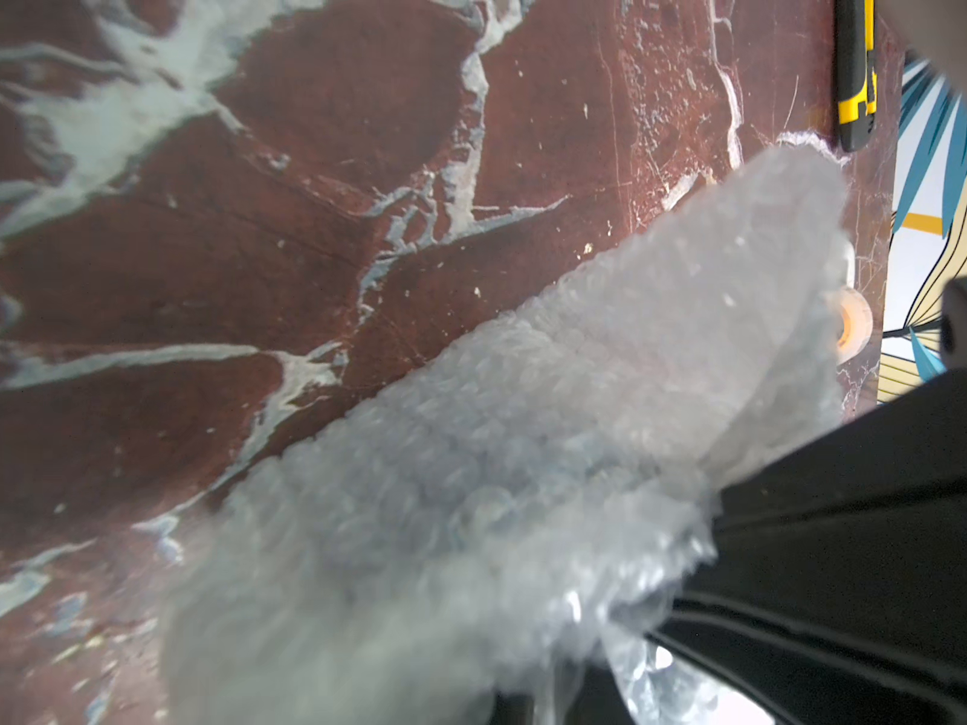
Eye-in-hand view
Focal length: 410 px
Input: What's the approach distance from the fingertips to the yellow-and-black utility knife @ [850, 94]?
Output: 27.8 cm
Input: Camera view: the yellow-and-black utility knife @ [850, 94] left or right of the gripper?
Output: right
